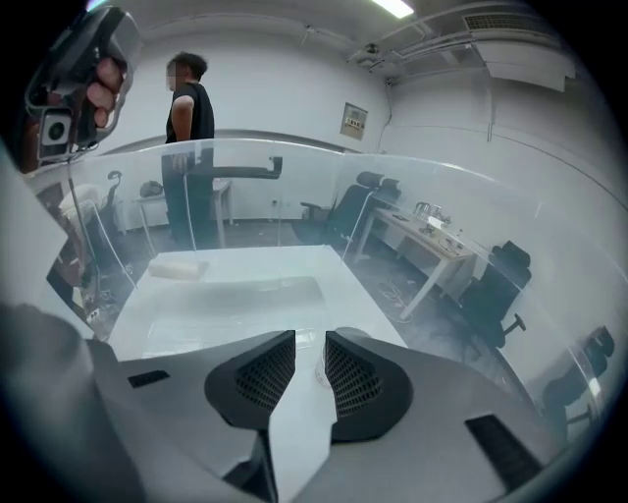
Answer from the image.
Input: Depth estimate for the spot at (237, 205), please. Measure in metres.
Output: 0.268 m
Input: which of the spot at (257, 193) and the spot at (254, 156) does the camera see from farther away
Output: the spot at (257, 193)
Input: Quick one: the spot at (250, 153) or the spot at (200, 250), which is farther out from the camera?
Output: the spot at (200, 250)
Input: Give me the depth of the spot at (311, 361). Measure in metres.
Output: 0.220 m
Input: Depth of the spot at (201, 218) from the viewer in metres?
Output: 0.256 m
